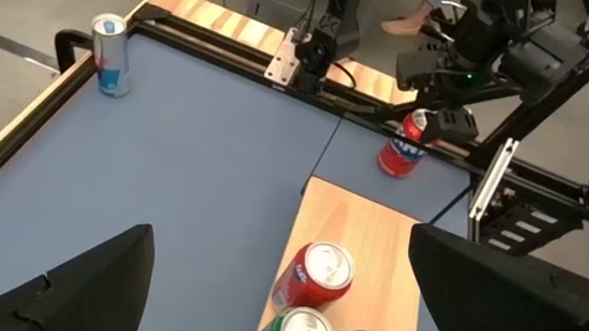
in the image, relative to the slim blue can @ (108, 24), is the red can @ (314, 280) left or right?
right
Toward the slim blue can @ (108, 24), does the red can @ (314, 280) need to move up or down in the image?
up
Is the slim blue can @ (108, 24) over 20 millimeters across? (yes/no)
yes
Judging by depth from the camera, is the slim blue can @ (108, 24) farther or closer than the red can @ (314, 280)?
farther
